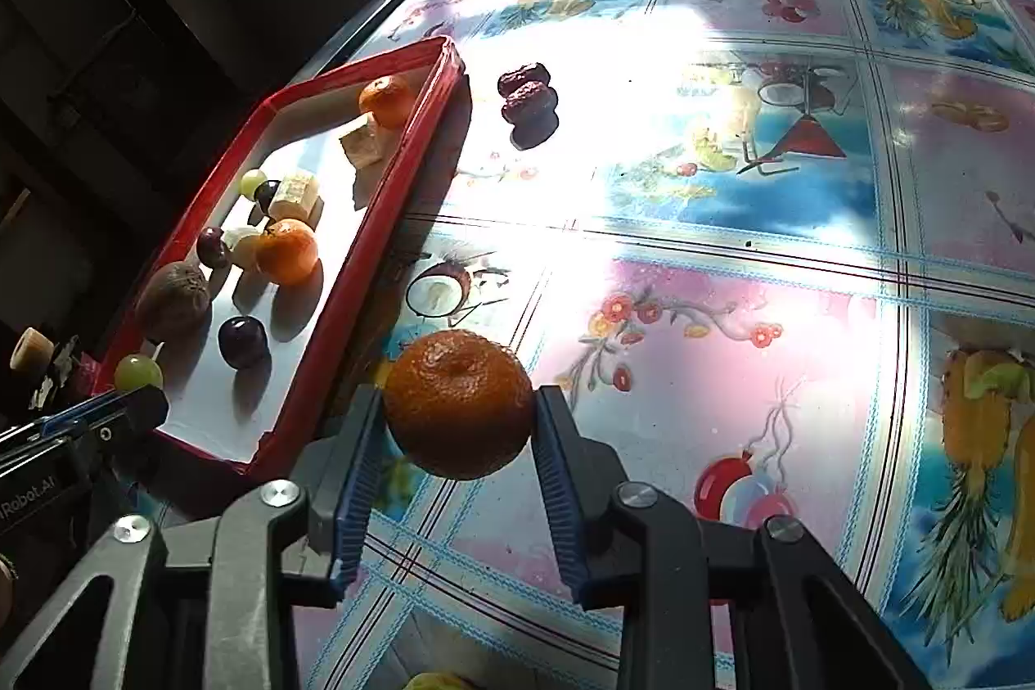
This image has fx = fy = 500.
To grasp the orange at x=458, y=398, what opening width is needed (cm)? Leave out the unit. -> 3.5
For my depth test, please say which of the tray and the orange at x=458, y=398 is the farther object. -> tray
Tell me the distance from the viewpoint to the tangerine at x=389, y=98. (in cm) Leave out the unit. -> 31.0
